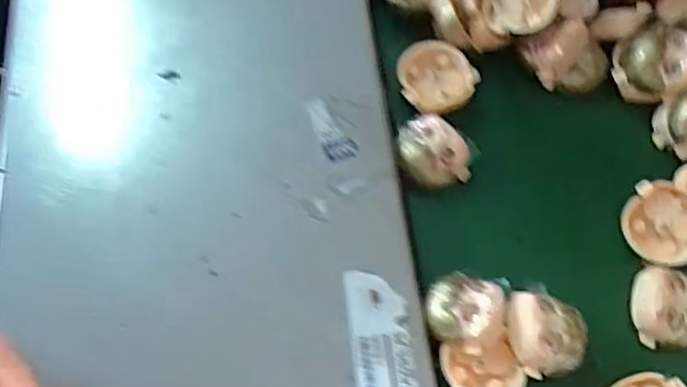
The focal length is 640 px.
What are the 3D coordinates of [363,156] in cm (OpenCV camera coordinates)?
(1.2, -2.4, 40.2)

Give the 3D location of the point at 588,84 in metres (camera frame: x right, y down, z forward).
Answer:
(0.172, -0.076, 0.449)

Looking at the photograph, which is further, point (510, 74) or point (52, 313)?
point (510, 74)

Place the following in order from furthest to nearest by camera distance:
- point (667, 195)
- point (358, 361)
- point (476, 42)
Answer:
point (476, 42) > point (667, 195) > point (358, 361)

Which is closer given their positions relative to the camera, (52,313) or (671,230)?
(52,313)

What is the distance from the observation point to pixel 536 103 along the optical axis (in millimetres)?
455

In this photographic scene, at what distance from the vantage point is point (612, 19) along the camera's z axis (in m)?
0.441

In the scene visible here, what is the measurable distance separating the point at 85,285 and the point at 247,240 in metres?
0.095

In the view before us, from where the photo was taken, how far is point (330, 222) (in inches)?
15.01

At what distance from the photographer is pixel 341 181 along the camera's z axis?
390 mm

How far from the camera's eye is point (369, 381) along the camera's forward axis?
1.129 ft

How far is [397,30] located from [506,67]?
0.086 metres

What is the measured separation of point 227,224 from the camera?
0.374 meters

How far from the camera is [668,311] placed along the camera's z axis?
0.376 meters

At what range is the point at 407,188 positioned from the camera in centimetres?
41.2

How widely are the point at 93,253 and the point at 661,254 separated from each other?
34.3 cm

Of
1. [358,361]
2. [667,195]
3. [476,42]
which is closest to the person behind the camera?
[358,361]

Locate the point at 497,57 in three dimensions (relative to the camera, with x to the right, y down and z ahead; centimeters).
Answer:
(11.0, -9.7, 45.5)

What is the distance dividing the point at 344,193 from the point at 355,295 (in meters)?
0.064

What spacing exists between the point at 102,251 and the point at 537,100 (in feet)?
1.006

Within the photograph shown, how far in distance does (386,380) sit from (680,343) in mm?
178

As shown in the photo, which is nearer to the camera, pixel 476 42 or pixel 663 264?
pixel 663 264

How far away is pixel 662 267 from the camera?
39.3cm
